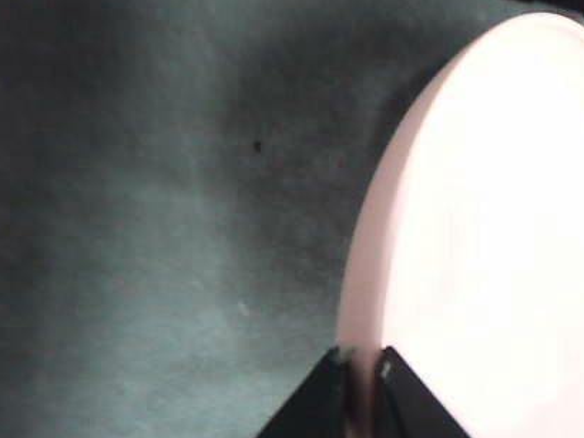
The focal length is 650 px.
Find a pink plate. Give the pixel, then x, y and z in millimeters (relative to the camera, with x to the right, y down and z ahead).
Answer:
(523,285), at (72, 21, 196)

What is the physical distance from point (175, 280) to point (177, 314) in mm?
14

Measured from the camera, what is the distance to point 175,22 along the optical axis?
28.8 centimetres

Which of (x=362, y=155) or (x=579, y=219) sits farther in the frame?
(x=362, y=155)

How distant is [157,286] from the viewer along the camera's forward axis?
277mm

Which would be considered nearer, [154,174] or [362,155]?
[154,174]

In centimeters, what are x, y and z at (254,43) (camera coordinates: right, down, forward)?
(-1.7, -8.1, 30.1)

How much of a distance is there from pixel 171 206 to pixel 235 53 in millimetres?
76

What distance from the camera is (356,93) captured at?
0.32 meters

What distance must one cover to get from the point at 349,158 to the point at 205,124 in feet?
0.24

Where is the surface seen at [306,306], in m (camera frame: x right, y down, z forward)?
(0.007, 0.041, 0.303)

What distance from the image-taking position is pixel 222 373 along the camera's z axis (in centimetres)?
28.6

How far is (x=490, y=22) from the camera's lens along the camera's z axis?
35.9 centimetres

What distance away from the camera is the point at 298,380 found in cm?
30.0

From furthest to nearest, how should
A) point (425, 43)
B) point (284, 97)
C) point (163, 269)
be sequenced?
point (425, 43) > point (284, 97) > point (163, 269)

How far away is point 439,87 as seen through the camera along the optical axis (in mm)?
150

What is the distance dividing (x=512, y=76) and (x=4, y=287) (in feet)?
0.65

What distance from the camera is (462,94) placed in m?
0.17
